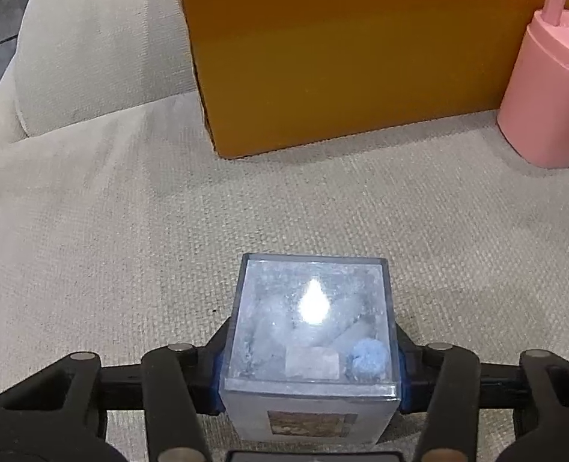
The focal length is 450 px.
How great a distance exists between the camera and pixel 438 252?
181 mm

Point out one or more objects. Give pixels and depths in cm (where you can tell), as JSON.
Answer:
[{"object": "open orange box", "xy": [372, 60], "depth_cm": 19.4}, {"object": "clear plastic cube", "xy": [312, 319]}]

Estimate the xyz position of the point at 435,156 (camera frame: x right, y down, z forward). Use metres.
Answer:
(0.077, -0.038, 0.220)

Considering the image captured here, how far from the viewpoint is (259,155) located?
0.23m

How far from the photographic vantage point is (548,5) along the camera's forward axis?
0.535 feet

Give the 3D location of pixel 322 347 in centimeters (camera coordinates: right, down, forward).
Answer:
(0.9, 2.8, 10.5)

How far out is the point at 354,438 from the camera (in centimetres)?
11.8

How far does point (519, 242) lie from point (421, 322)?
0.06 m

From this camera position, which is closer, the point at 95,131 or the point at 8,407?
the point at 8,407

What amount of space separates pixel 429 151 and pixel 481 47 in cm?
6.2

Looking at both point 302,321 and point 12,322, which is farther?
point 12,322

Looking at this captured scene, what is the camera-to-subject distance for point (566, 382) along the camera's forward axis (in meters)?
0.08

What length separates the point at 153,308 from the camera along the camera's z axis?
0.17m

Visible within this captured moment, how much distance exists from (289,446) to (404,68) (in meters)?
0.17

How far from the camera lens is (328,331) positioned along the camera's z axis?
0.11 m

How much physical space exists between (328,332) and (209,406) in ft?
0.11

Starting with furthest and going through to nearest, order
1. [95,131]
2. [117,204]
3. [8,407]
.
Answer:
[95,131]
[117,204]
[8,407]

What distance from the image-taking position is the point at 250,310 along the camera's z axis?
112mm
